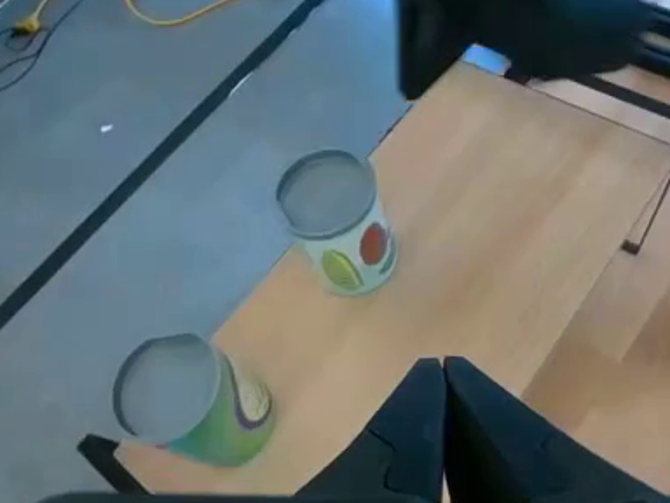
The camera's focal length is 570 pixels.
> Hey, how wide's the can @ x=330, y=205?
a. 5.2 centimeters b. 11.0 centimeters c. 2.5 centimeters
a. 5.2 centimeters
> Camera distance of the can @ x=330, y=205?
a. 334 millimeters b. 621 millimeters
a. 334 millimeters
